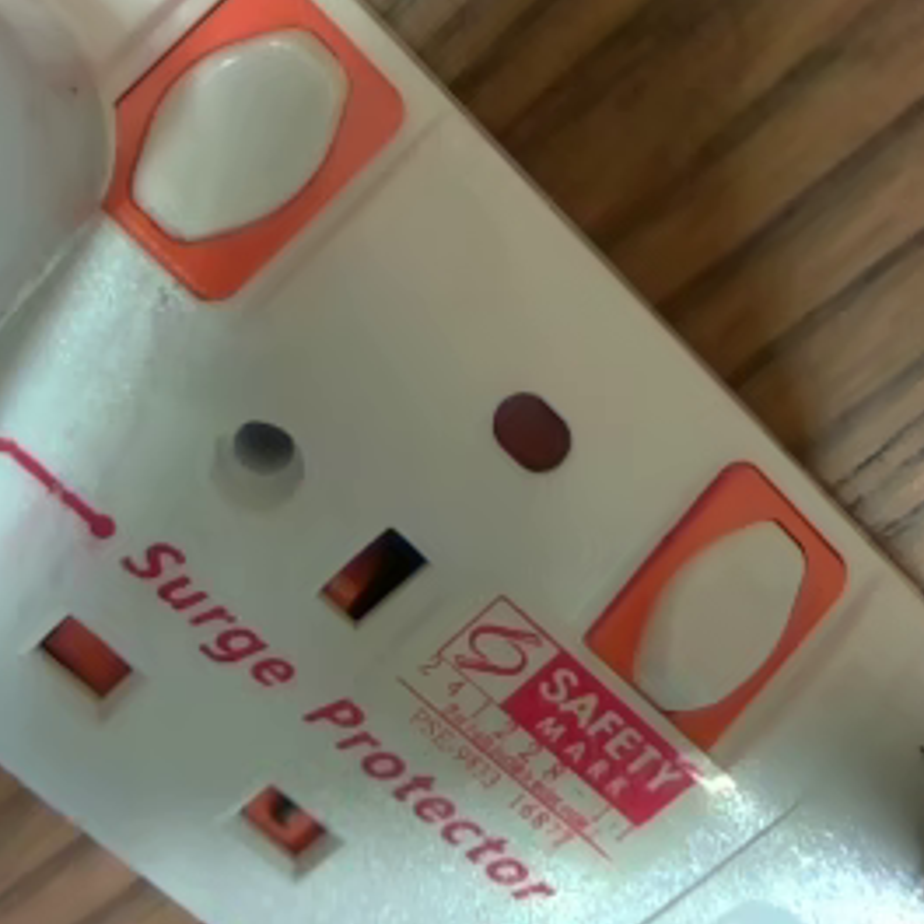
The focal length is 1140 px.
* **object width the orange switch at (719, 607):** 20 mm
